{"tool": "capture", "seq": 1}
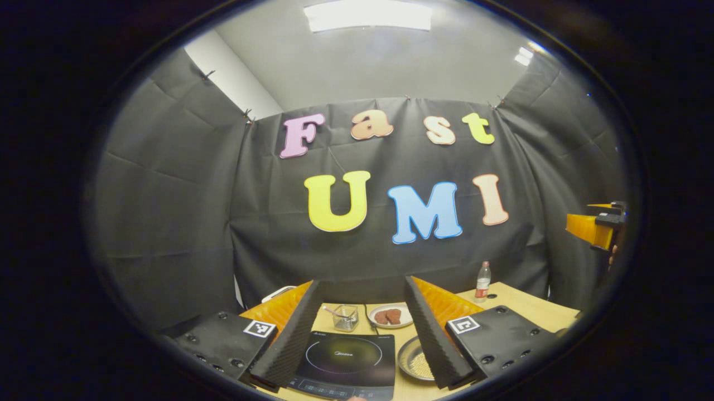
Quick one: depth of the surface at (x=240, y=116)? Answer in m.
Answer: About 1.077 m
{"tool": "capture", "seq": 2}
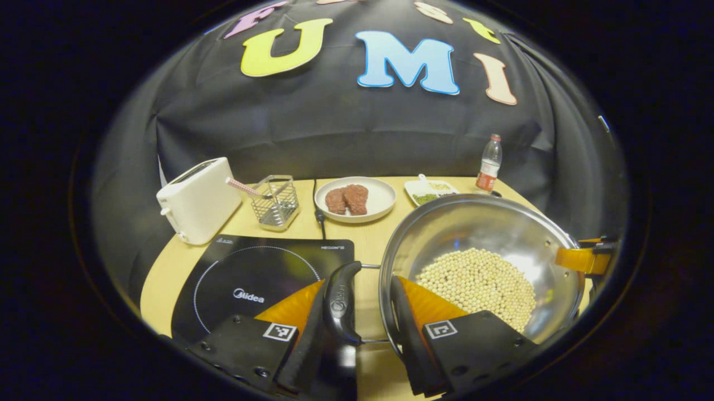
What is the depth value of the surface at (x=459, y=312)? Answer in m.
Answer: About 0.073 m
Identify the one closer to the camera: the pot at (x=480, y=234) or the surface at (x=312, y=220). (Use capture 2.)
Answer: The pot at (x=480, y=234)
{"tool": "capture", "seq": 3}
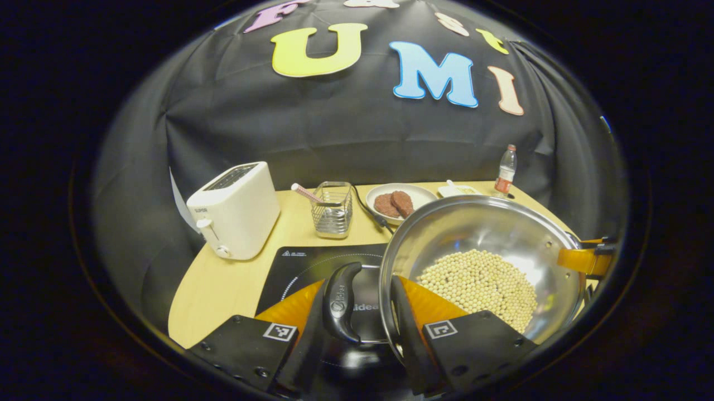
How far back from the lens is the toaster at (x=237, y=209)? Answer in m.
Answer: About 0.287 m
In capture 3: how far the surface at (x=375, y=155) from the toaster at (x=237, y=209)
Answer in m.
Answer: About 0.497 m
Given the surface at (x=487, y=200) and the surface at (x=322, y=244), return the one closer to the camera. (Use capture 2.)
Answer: The surface at (x=487, y=200)
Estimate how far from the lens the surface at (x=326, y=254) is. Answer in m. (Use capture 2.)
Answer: About 0.271 m
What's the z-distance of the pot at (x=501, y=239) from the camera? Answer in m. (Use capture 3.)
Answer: About 0.210 m
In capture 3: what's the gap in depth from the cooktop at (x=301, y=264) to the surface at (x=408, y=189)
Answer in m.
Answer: About 0.326 m
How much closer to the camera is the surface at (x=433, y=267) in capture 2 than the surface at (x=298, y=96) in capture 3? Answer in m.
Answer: 0.266 m
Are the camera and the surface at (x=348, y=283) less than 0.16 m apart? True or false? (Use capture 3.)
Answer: True
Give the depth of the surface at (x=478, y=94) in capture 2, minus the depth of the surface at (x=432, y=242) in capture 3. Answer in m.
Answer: 0.242 m
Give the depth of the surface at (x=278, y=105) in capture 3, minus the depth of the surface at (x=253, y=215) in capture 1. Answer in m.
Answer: -0.489 m
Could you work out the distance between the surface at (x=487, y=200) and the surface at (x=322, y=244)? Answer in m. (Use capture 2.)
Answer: About 0.279 m
